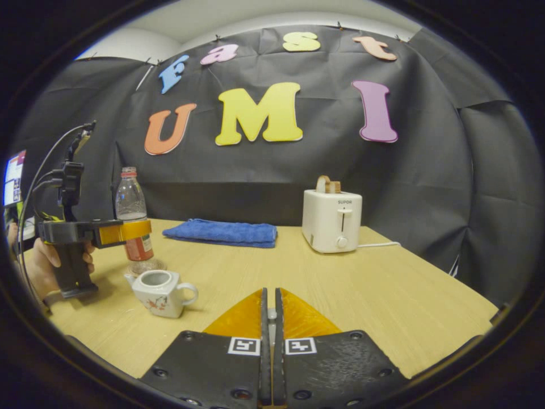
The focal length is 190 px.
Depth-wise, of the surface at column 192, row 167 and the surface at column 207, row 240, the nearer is the surface at column 207, row 240.
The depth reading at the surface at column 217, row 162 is 0.773 metres.
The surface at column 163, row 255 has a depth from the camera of 0.409 metres.
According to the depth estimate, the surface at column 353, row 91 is 0.604 metres from the camera.
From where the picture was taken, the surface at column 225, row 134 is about 0.764 metres away.
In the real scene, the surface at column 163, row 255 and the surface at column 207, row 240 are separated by 0.158 metres, point to point.
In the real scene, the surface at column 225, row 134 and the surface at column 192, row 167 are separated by 0.224 metres, point to point.
